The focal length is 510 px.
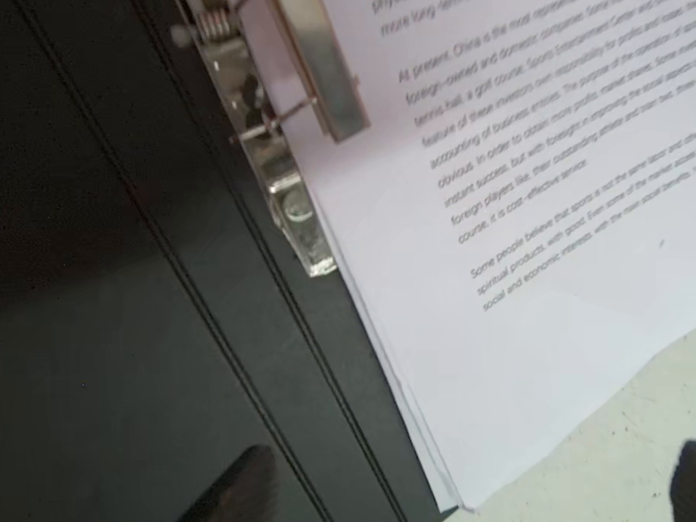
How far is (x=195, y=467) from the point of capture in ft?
0.53

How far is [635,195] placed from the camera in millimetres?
176

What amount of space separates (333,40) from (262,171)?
0.132 ft

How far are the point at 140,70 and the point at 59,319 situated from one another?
0.190 feet

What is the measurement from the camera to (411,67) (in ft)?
0.46

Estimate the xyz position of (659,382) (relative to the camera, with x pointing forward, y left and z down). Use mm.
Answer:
(216, -142, 53)

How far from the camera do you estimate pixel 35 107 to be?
0.410 feet

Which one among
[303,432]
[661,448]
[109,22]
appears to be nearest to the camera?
[109,22]

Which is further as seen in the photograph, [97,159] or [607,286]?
[607,286]

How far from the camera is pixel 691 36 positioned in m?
0.16

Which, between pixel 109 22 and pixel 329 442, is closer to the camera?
pixel 109 22

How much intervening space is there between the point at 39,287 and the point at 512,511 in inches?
7.04

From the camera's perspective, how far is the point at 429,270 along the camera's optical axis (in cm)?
16.2

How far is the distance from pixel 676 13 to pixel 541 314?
0.379 feet

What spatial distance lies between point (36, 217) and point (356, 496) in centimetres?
12.0

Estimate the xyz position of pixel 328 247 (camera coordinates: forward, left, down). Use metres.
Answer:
(0.151, 0.004, -0.004)

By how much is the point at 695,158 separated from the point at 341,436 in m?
0.17

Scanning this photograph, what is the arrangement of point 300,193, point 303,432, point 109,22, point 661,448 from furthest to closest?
point 661,448, point 303,432, point 300,193, point 109,22

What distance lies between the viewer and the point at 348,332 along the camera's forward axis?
6.38 inches

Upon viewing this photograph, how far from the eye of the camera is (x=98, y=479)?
15.6cm

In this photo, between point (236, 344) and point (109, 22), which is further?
point (236, 344)

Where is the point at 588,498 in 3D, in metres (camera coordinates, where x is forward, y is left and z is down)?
(0.223, -0.108, 0.099)

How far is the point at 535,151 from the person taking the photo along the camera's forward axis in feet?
0.52
